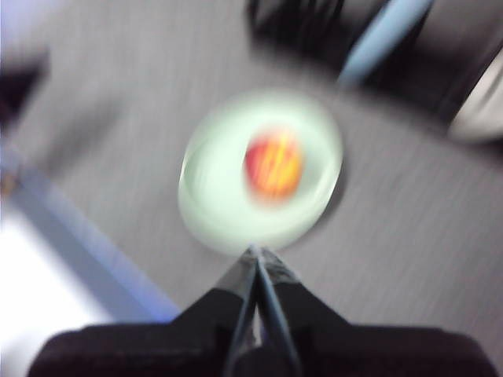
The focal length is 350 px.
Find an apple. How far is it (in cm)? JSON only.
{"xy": [273, 164], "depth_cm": 38.5}
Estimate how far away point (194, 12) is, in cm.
66.7
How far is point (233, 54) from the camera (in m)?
0.592
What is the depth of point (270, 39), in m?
0.553
